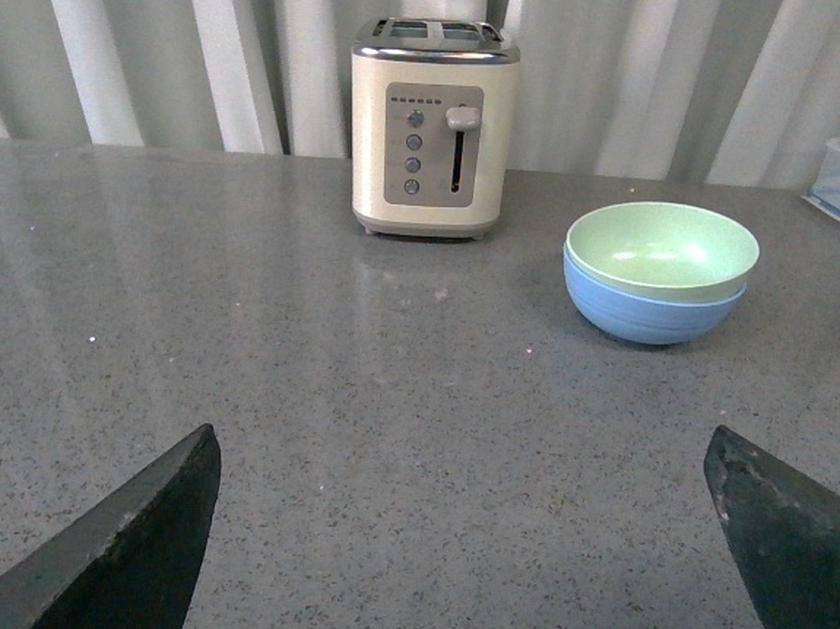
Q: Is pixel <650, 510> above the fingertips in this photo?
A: no
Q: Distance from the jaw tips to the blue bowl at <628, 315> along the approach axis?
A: 28.6cm
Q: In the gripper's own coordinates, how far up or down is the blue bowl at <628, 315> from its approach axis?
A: down 13.4cm
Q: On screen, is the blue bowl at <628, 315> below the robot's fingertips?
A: no
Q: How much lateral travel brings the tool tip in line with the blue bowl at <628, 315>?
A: right 15.3cm
